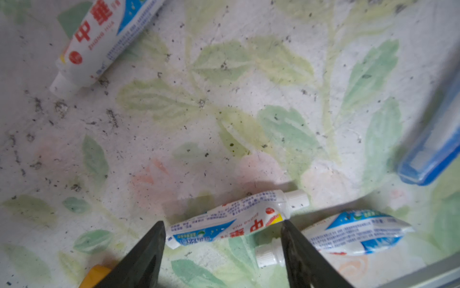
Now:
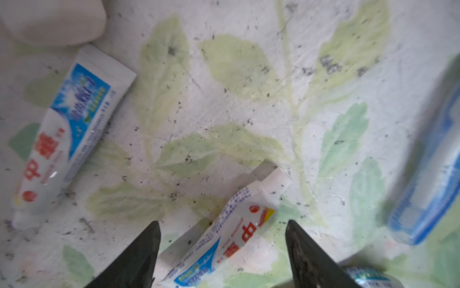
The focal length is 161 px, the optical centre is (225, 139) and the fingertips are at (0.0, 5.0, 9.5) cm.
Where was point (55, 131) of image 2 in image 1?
[111, 1]
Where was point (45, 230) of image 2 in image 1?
[71, 115]
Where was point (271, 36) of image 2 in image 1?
out of view
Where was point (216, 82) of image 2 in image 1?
out of view
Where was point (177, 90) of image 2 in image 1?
out of view
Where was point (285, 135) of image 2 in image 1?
[318, 59]
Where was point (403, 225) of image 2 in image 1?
[413, 167]
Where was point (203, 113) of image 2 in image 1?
[247, 22]
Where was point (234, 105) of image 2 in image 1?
[277, 19]
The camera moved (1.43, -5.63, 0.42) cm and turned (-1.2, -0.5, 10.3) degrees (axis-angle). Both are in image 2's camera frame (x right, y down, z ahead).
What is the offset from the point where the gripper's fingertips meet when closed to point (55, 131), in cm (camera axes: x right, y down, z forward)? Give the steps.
In image 1: (111, 1)
Lens distortion: small
Without the rotation = (111, 1) rotated by (1.2, 0.5, -10.3) degrees = (88, 19)
Disparity in y = 19 - 131 = -112 px
Pixels from centre = 19 - 139 = -120 px
Depth = (focal length * move down - pixels from centre * move ahead) / disparity = (161 * (-5.63) - (-120) * 0.42) / (-112) = (-906.43 - (-50.4)) / (-112) = -856.03 / (-112) = 7.6 cm
Right of the camera = (x - centre x) * depth / focal length = (55 - 225) * 7.6 / 161 = -8.0 cm
Down from the camera = (y - centre y) * depth / focal length = (131 - 139) * 7.6 / 161 = -0.4 cm
From the fingertips = (right, down, depth) - fingertips = (-8.0, -0.4, 7.6) - (0.0, 5.0, 9.5) = (-8.0, -5.4, -1.9) cm
Between the fingers? no
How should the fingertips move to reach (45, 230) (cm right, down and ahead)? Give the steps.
In image 1: (71, 115)
Lens distortion: small, but non-square pixels can throw off triangulation
Depth: about 10.9 cm
Right of the camera: about -12.2 cm
Down from the camera: about 5.8 cm
From the fingertips = (right, down, depth) - fingertips = (-12.2, 5.8, 10.9) - (0.0, 5.0, 9.5) = (-12.2, 0.8, 1.4) cm
Between the fingers? no
